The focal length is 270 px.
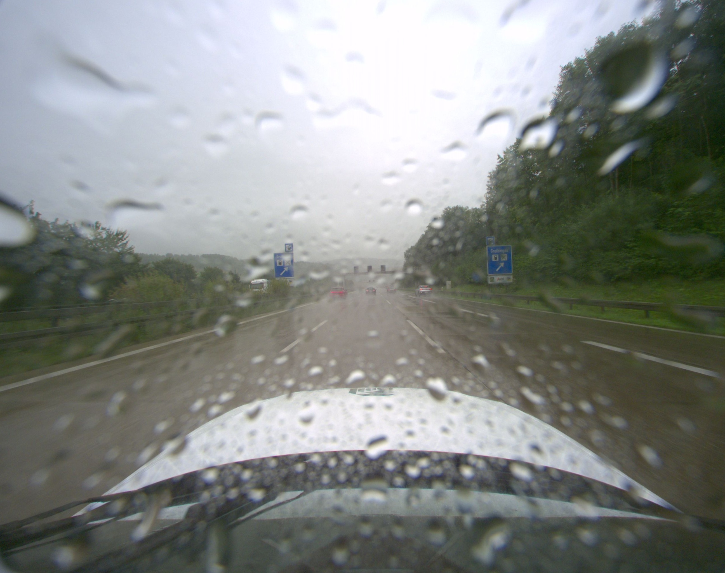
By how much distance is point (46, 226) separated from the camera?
25878 mm

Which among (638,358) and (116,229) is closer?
(638,358)

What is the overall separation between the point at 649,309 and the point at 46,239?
43615 millimetres

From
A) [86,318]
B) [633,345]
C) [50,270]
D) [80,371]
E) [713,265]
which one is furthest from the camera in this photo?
[50,270]

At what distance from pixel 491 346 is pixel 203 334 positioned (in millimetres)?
9255

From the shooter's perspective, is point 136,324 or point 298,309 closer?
point 136,324

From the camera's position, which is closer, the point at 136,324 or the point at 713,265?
the point at 136,324

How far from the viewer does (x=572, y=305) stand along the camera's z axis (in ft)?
47.4

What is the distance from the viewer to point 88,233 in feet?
103

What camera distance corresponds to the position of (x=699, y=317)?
29.7ft

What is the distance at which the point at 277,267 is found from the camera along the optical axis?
89.4 ft

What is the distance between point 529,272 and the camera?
25.6 meters

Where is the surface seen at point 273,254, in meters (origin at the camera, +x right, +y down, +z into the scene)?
(-9.38, -3.00, 27.01)

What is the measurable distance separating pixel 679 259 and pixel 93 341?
22443 millimetres

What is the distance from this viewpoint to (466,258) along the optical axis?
2750cm

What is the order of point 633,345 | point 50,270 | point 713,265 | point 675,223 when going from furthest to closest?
point 50,270, point 675,223, point 713,265, point 633,345

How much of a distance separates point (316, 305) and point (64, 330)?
2146 cm

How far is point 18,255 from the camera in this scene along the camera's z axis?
23325 millimetres

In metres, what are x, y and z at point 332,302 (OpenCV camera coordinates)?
(-3.60, 1.77, 28.02)

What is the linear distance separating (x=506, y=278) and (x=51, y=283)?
45123mm

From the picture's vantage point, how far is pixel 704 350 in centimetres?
587

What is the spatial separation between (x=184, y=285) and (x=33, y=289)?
83.3 ft

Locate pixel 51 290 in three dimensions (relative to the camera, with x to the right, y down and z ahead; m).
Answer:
(-31.34, 0.58, 26.85)
